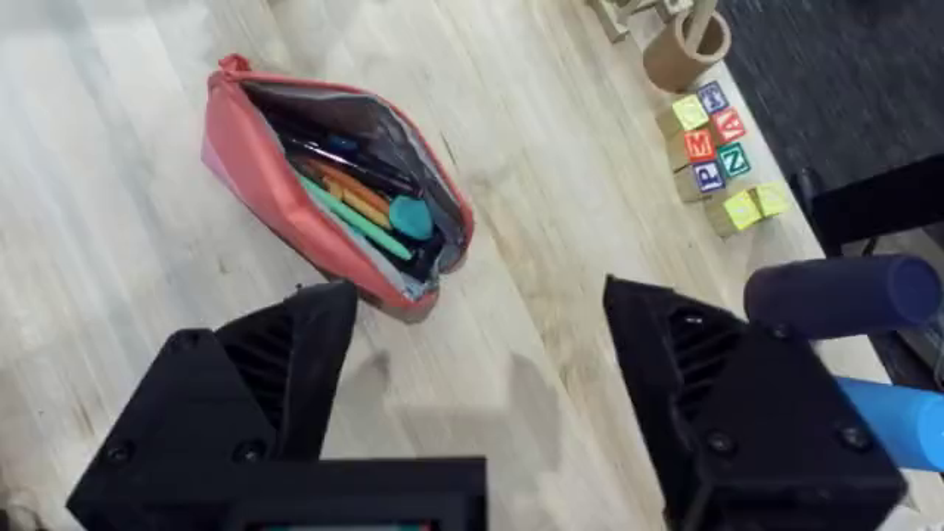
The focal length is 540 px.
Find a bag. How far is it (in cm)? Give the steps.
Pixel: (244, 145)
Edges: (209, 89), (462, 255)
Span in pixels = sqrt((462 - 209)**2 + (255 - 89)**2) = 303 px
Actual span ~ 21.3 cm
Depth = focal length * actual span / span in pixels = 540 * 21.3 / 303 = 38.0 cm
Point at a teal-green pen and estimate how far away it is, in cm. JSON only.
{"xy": [319, 193], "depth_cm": 41.1}
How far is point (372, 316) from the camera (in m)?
0.445
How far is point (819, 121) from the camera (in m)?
1.682
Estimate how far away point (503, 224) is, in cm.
48.2
